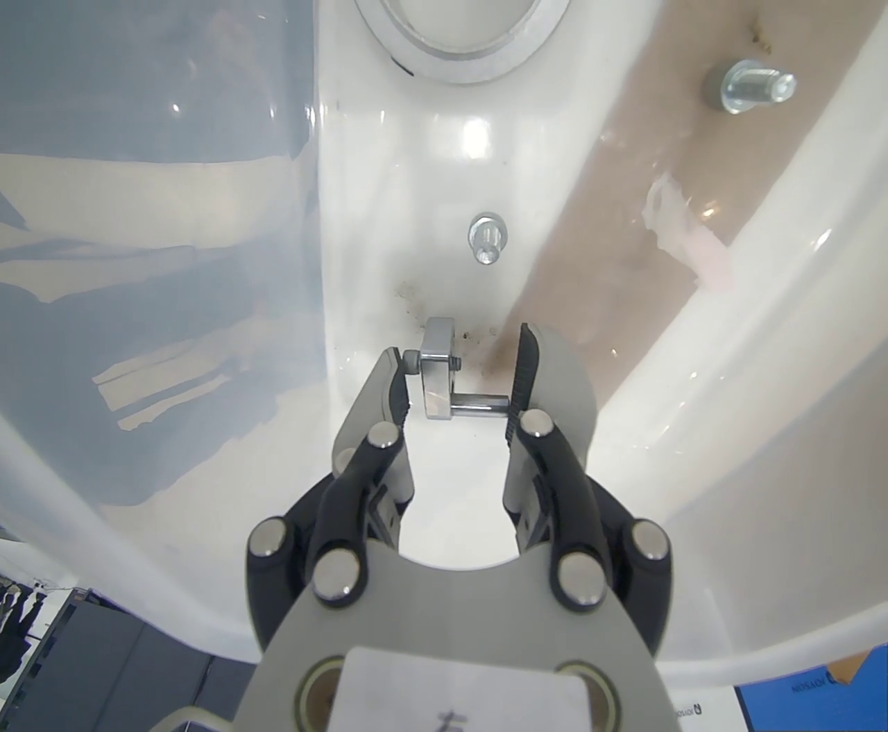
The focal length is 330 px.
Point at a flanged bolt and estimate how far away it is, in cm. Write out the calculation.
Pixel: (488, 235)
Endpoints: (487, 212), (487, 264)
Apparent size = 264 − 212 = 52 px
Real size ≈ 1.7 cm
Distance from the camera = focal length × real size ÷ apparent size = 330 × 1.7 ÷ 52 = 10.8 cm
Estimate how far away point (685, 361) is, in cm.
14.4
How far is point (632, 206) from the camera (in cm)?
10.4
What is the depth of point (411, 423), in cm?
17.5
